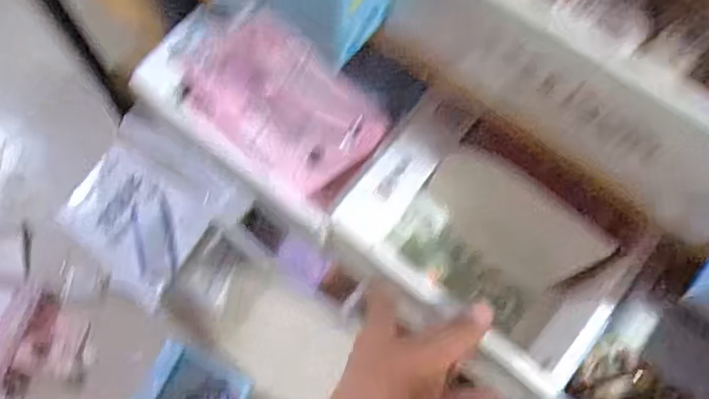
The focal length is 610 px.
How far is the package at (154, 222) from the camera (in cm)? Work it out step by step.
Edges: (212, 162), (112, 286)
True size: about 29.4 cm
Size in pixels = sqrt((212 - 112)^2 + (286 - 162)^2) = 159 px
Depth = focal length * true size / size in pixels = 610 * 29.4 / 159 = 112.8 cm
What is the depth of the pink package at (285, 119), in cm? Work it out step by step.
Edges: (201, 39), (362, 163)
True size: about 15.1 cm
Size in pixels = sqrt((362 - 201)^2 + (163 - 39)^2) = 203 px
Depth = focal length * true size / size in pixels = 610 * 15.1 / 203 = 45.4 cm
